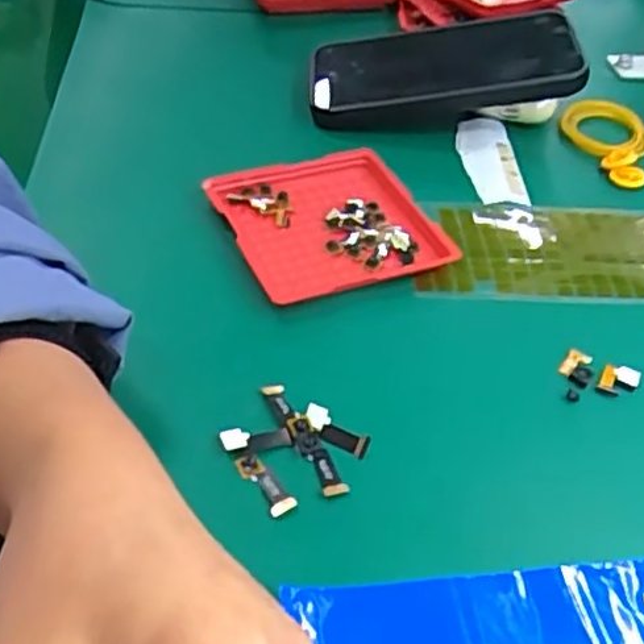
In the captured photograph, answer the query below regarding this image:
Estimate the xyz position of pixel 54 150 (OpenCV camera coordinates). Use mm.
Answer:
(-157, -101, 468)

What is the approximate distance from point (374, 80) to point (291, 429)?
242 millimetres

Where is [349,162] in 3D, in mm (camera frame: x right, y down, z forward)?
(15, -89, 446)

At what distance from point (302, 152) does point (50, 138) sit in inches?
5.98

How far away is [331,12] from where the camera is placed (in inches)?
22.15

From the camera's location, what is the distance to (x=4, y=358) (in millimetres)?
239

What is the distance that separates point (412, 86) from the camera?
0.46 metres

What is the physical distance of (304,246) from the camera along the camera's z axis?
15.65 inches

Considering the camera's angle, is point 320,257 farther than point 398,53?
No

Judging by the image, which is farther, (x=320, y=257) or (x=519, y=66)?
(x=519, y=66)

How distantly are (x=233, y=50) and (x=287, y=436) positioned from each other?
322 millimetres

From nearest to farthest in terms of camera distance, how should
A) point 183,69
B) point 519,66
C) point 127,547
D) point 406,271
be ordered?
point 127,547 → point 406,271 → point 519,66 → point 183,69

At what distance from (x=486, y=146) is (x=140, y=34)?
0.25 metres

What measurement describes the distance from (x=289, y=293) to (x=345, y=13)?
28.2 centimetres

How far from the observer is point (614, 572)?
28.3 centimetres

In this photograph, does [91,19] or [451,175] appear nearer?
[451,175]

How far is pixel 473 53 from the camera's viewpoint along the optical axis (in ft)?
1.58

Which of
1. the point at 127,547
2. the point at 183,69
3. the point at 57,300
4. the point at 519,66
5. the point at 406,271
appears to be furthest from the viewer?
the point at 183,69

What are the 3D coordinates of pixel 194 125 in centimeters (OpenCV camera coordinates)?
(-7.8, -11.9, 48.6)

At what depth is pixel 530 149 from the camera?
485 mm

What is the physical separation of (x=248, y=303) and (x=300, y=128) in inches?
6.17

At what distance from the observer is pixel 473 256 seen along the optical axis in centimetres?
40.5

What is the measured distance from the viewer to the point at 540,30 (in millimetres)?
482
